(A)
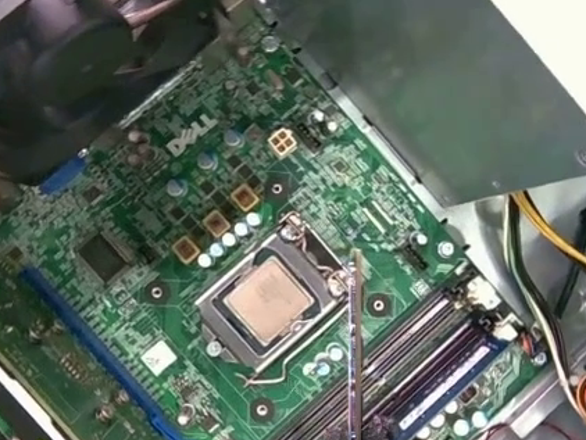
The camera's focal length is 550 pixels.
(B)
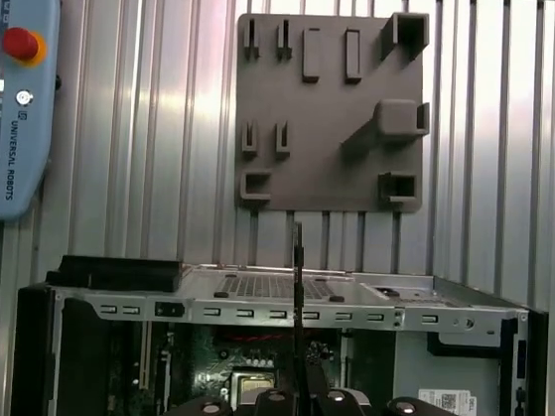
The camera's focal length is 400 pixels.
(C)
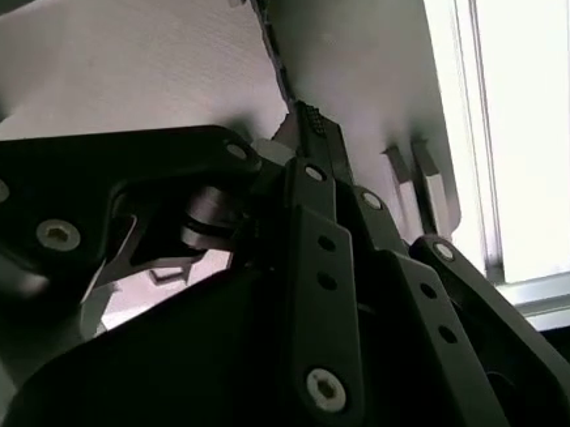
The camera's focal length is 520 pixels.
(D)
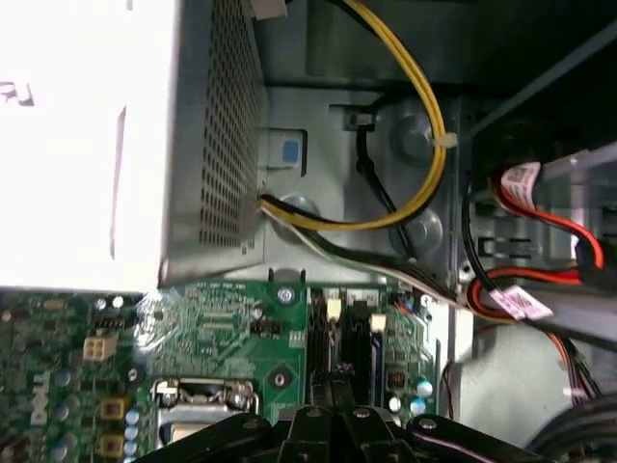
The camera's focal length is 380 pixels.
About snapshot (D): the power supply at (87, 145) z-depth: 5.7 cm.
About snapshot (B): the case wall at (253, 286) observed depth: 32.6 cm.
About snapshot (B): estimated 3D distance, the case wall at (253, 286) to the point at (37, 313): 15.6 cm.
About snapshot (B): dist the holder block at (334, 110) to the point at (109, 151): 25.0 cm.
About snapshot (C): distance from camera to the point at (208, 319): 7.8 cm.
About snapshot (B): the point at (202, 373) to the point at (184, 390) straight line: 3.1 cm.
